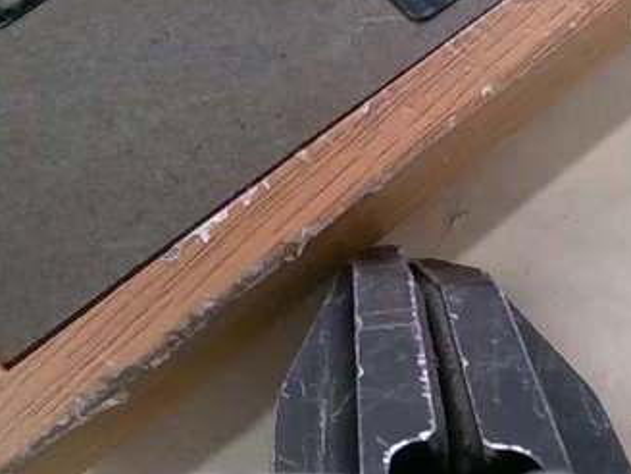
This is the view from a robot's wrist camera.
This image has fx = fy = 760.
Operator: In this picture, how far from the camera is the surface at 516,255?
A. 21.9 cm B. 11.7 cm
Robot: B. 11.7 cm
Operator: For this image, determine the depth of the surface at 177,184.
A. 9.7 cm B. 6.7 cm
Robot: A. 9.7 cm
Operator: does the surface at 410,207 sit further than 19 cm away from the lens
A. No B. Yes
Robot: A. No
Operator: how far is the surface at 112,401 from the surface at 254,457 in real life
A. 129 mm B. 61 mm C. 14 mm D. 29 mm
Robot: D. 29 mm
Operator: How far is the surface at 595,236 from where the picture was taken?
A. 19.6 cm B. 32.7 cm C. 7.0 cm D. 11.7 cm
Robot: D. 11.7 cm
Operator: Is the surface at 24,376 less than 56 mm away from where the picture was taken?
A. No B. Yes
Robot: A. No
